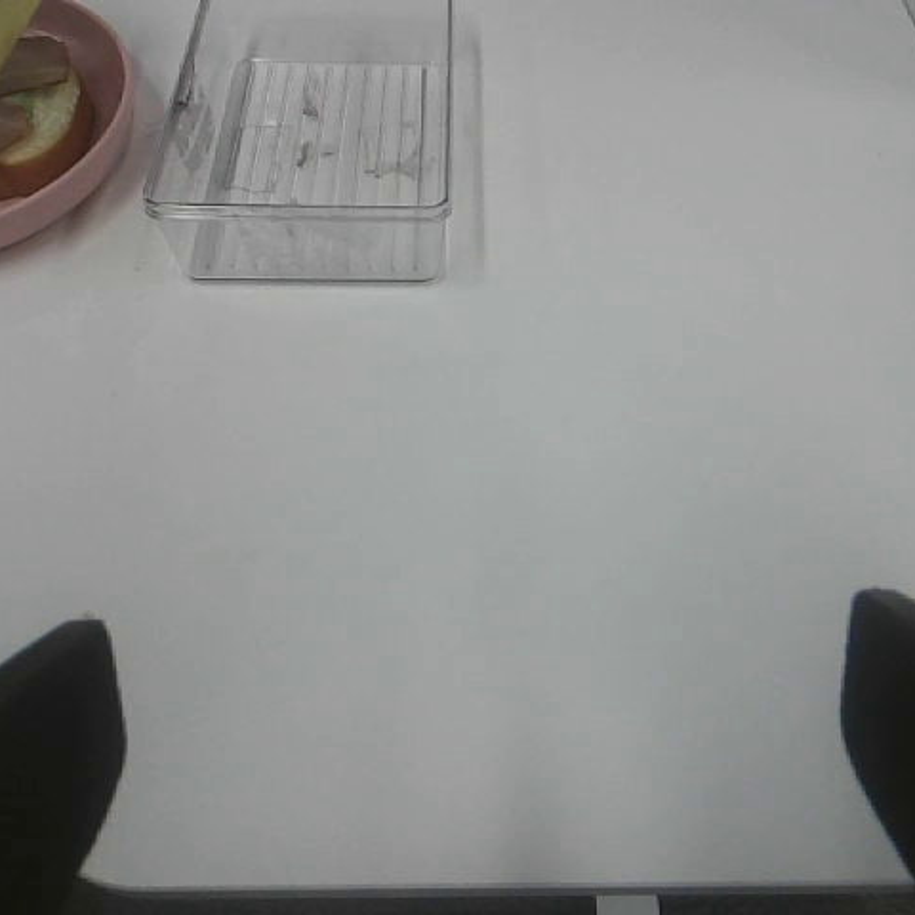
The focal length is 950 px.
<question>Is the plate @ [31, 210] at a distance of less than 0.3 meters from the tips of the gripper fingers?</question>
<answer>No.</answer>
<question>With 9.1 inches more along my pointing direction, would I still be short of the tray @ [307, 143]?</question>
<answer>Yes.</answer>
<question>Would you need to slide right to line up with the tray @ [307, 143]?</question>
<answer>No.</answer>
